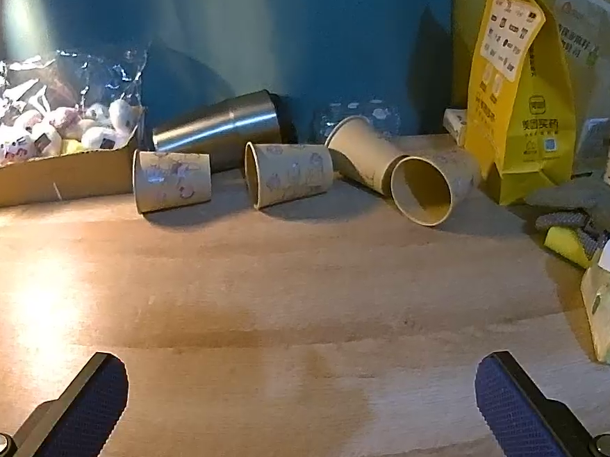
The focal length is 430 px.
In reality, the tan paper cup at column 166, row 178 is 6 cm wide.
